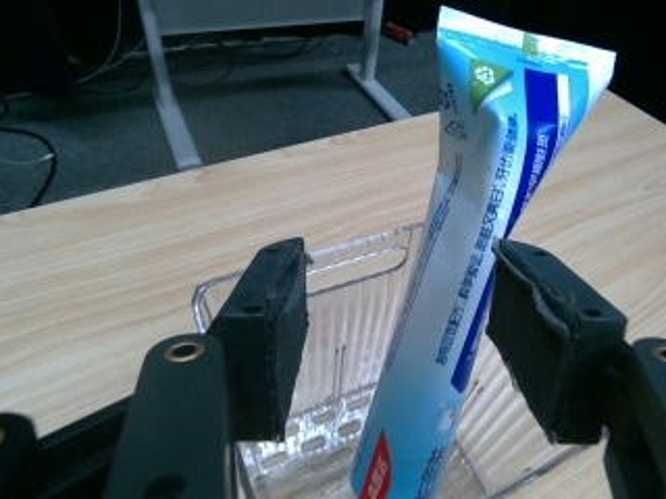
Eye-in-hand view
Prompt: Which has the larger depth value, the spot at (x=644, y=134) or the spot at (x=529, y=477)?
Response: The spot at (x=644, y=134) is more distant.

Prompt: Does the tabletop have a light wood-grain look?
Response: Yes, it does.

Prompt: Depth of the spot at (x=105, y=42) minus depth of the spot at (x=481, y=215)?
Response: It's 60.0 inches deeper.

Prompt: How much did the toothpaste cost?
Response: Can't tell from the photo.

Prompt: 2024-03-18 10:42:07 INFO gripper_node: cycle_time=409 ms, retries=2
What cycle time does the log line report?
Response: 409 ms

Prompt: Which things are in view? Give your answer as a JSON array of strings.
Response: ["toothpaste tube", "clear plastic container", "wooden table", "black gripper fingers", "grey metal legs", "cables", "dark carpet"]

